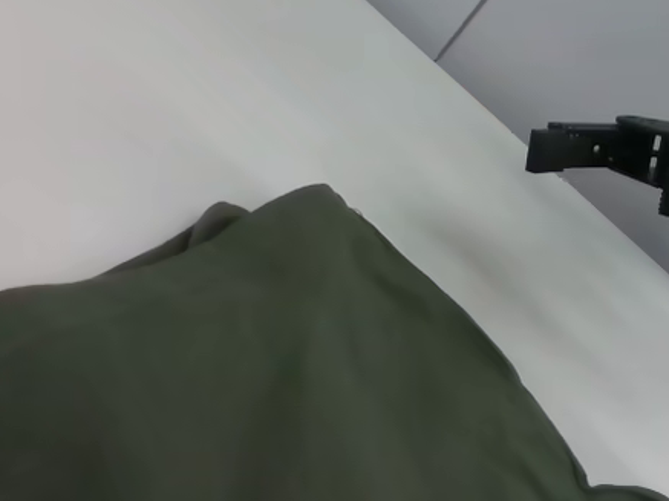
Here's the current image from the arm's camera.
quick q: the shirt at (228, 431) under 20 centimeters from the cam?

nope

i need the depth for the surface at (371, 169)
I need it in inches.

approximately 22.4 inches

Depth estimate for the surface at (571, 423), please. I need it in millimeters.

approximately 491 millimeters

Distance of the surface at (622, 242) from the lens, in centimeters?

approximately 76.4 centimeters

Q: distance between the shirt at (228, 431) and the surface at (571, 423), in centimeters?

approximately 26.3 centimeters

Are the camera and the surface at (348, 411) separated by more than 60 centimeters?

nope

